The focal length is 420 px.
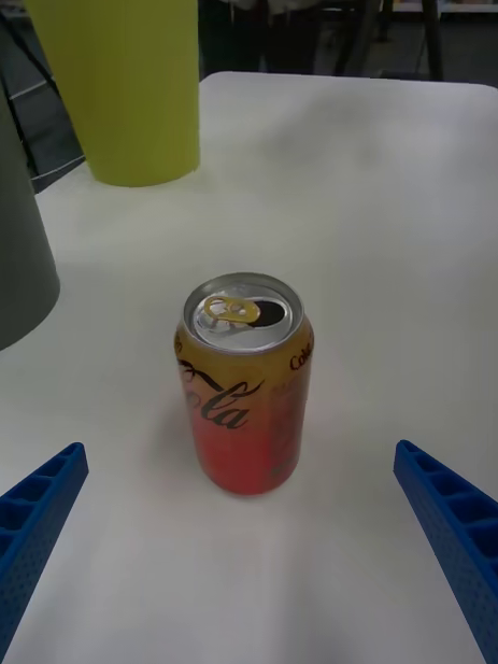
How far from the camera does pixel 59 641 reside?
0.20 metres

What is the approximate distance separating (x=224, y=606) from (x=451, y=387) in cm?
21.2

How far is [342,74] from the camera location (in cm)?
139.4

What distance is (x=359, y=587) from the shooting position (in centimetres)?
21.8

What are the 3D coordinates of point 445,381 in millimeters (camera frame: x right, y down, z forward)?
(146, 37, 314)

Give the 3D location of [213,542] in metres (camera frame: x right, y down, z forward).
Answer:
(-0.020, 0.118, 0.235)

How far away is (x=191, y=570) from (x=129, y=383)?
0.14m

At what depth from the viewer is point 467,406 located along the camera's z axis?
0.30 meters

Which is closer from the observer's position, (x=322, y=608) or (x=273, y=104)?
(x=322, y=608)

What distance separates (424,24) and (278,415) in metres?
1.50

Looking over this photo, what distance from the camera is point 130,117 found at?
1.637 feet

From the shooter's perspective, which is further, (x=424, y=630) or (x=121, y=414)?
(x=121, y=414)

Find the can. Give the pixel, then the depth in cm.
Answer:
(246,396), 18.5 cm

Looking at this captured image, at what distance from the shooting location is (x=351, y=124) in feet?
2.30

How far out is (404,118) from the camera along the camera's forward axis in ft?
2.34

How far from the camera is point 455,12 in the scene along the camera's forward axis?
13.928 ft

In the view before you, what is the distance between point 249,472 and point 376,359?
0.497ft
